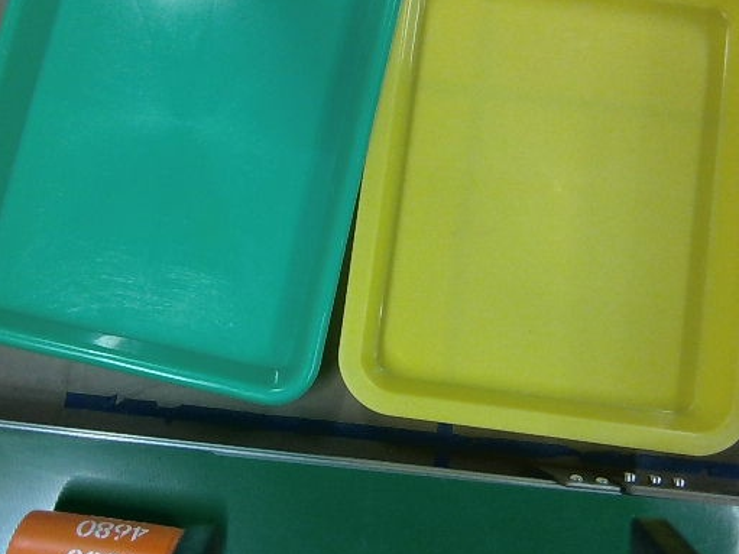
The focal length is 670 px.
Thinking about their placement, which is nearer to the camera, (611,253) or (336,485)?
(336,485)

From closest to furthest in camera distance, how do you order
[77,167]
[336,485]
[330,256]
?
[336,485] → [330,256] → [77,167]

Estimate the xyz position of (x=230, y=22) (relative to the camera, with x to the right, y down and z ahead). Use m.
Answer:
(-0.094, -0.172, 0.461)

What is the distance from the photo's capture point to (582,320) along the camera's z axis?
0.445 meters

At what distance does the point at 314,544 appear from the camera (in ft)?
1.191

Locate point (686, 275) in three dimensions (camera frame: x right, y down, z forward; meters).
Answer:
(0.212, -0.001, 0.449)

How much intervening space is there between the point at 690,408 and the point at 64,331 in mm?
406

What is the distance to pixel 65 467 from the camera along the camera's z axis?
0.366 metres

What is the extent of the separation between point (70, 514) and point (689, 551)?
0.330 metres

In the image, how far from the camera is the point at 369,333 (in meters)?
0.425

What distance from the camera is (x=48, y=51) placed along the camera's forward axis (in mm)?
456

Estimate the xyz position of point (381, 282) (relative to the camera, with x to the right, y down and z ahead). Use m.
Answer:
(0.008, 0.004, 0.439)

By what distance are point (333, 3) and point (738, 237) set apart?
30.9cm

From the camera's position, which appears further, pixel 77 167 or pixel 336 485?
pixel 77 167

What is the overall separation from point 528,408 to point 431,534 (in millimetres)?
104

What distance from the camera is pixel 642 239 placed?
0.452 m

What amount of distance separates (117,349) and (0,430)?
0.265 ft

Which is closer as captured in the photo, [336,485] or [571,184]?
[336,485]

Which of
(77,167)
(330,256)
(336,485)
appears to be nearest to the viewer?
(336,485)

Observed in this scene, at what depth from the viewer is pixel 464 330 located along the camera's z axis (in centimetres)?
44.3

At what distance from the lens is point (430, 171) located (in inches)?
17.86

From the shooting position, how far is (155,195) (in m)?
0.448

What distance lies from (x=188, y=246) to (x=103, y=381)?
0.103 metres
